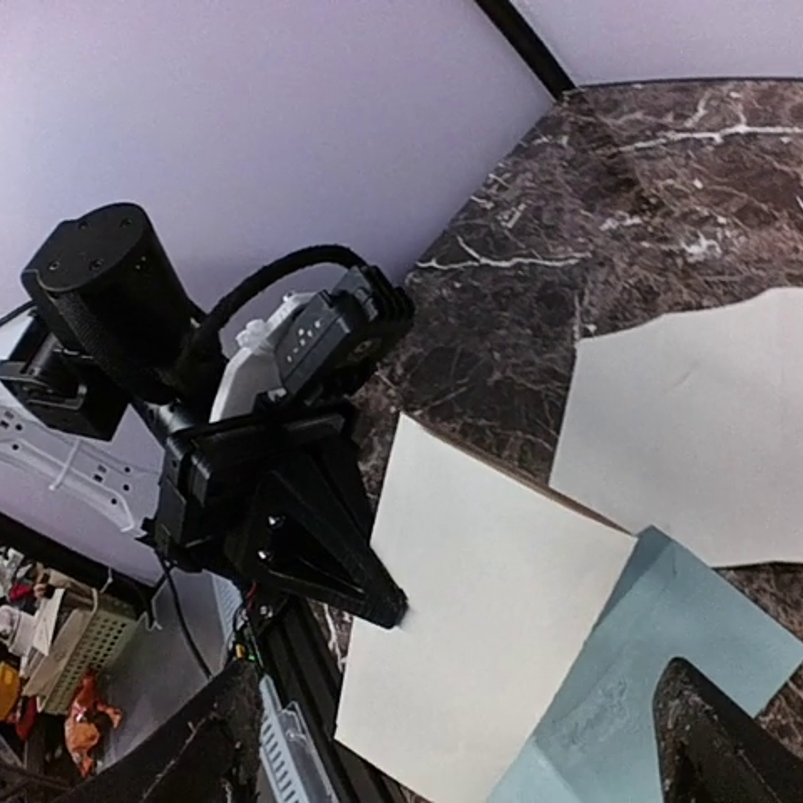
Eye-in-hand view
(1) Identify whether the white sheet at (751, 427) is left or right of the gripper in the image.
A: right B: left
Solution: A
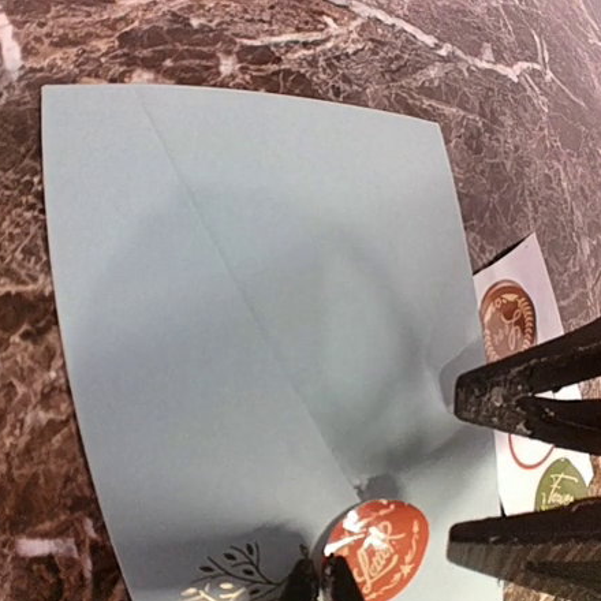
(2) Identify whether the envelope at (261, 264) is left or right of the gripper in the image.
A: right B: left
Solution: B
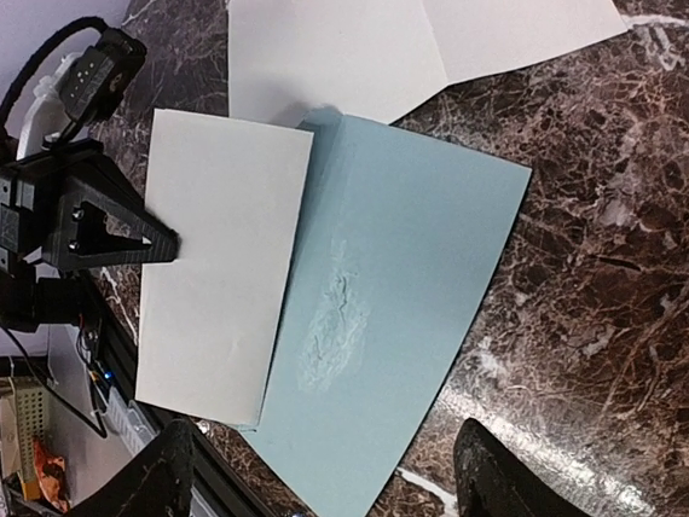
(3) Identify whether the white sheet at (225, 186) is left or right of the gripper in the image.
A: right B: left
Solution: B
